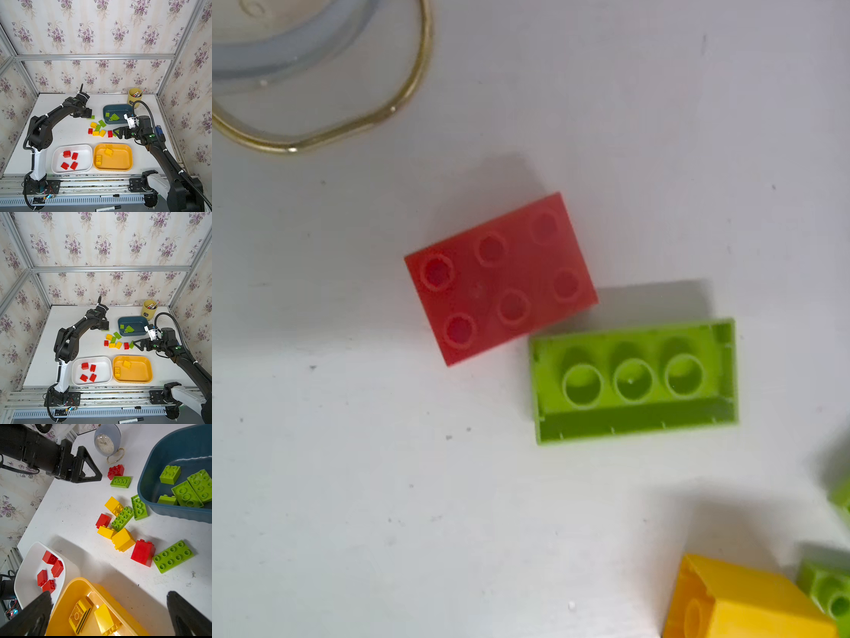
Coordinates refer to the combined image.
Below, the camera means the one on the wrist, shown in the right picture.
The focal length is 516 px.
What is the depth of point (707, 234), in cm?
16.9
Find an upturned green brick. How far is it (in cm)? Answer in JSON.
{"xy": [633, 380], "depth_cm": 16.2}
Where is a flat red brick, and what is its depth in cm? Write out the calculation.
Location: (501, 279)
Endpoints: (425, 311), (580, 248)
Size in pixels = √((580 - 425)² + (311 - 248)²) = 167 px
Physical size ≈ 4.7 cm
Depth = focal length × physical size / size in pixels = 516 × 4.7 / 167 = 14.5 cm
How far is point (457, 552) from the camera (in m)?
0.174
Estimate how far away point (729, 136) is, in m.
0.166
